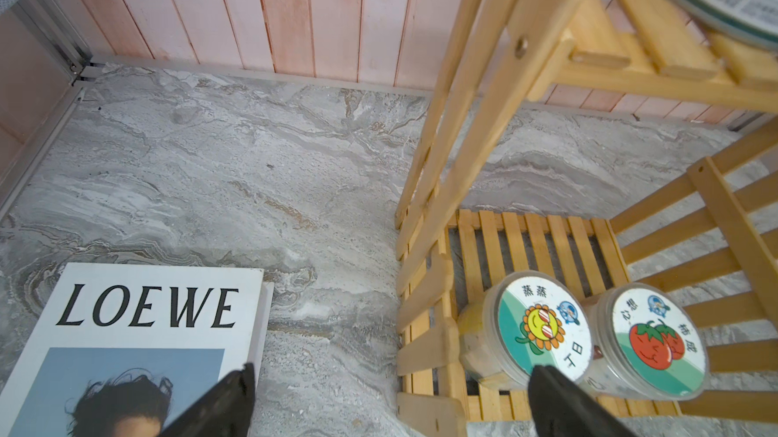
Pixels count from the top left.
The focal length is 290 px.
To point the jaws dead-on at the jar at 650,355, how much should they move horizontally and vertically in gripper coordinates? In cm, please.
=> To line the gripper up with the jar at 650,355 in its own frame, it should move 19.6 centimeters right and 10.3 centimeters down.
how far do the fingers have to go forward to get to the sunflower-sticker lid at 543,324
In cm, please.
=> Around 10.0 centimeters to go.
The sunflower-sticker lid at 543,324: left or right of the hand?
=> The sunflower-sticker lid at 543,324? right.
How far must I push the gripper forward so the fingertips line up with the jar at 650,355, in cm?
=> That'd be 8.9 centimeters.
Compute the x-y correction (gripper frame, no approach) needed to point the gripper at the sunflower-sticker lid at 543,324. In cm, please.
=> It's 11.5 centimeters right and 8.4 centimeters down in the gripper's frame.
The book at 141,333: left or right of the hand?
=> Left, that's it.
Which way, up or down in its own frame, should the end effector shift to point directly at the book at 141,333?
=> In the end effector's frame, pointing straight at the book at 141,333 requires the gripper to move down.
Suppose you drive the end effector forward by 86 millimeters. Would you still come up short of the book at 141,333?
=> Yes.
